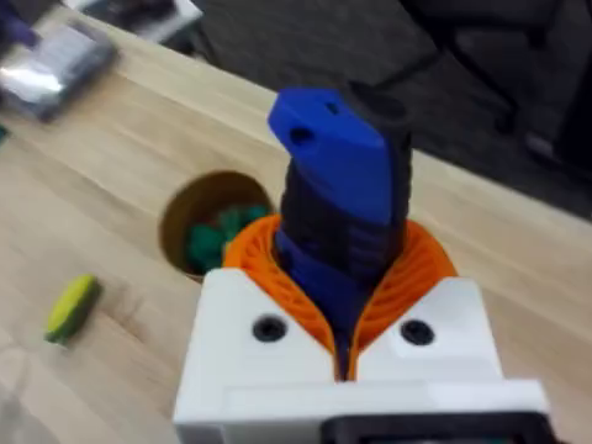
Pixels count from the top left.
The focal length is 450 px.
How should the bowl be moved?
Keep it upright, without spilling
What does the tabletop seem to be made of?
Light wood
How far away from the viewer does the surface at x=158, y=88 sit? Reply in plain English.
That's 0.835 m.
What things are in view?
A blue and black object in an orange and white gripper, a round bowl with green items, a small yellow-green object and a table.
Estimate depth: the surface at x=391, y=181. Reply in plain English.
It's 0.150 m away.
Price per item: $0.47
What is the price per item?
$0.47
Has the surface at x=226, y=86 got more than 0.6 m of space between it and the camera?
yes
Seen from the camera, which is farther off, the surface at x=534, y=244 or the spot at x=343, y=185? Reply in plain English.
Farther: the surface at x=534, y=244
